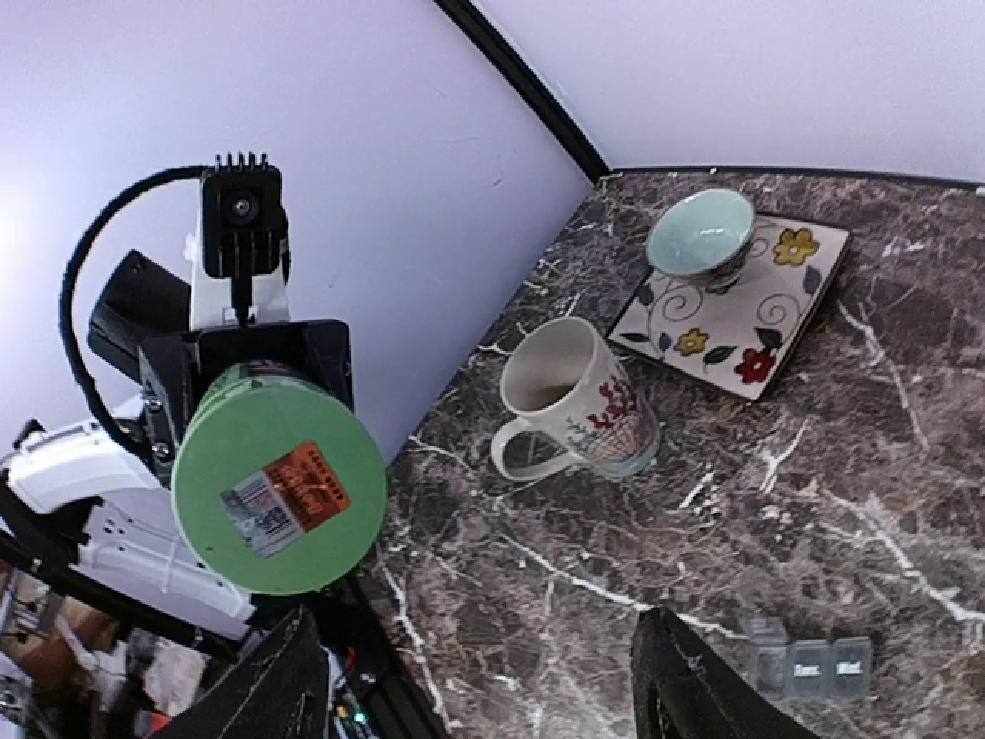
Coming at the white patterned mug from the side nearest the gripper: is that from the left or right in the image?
left
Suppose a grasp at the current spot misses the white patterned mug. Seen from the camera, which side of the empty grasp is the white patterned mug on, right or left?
right
